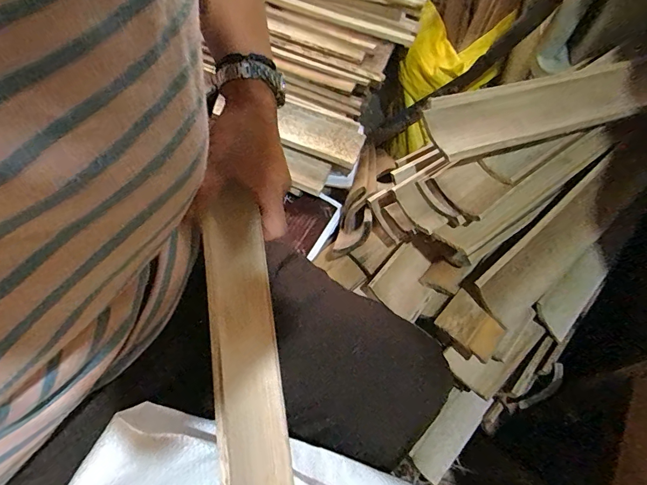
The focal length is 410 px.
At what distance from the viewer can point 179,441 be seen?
0.273m

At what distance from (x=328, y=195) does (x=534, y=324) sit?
34.2 centimetres

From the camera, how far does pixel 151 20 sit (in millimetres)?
185

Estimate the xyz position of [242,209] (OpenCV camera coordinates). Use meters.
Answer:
(-0.070, -0.028, 0.358)

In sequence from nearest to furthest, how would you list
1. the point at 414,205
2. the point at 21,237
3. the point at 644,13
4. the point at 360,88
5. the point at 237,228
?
the point at 21,237 < the point at 237,228 < the point at 414,205 < the point at 644,13 < the point at 360,88

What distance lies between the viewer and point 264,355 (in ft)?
1.082

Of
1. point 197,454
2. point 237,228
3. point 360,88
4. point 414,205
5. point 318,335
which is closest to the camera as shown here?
point 197,454

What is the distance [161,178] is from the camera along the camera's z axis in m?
0.207

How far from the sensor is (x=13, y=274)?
6.07 inches

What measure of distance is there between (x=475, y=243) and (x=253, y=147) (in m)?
0.275

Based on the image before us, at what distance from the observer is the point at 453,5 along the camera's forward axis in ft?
2.915

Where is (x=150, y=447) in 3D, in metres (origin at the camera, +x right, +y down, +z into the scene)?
(-0.108, 0.127, 0.257)

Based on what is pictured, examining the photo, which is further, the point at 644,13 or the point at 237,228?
the point at 644,13

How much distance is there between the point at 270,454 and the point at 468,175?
344mm

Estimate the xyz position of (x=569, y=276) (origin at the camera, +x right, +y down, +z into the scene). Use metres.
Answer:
(0.303, 0.042, 0.510)

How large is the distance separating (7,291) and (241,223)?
8.25 inches

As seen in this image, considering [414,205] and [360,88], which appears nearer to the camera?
[414,205]

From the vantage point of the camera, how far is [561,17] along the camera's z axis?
0.690 meters

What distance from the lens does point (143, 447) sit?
9.99 inches

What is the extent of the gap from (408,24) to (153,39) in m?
0.807

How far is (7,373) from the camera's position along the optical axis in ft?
0.538

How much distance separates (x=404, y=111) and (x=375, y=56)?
17.9 centimetres

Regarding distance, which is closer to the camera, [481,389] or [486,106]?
[486,106]
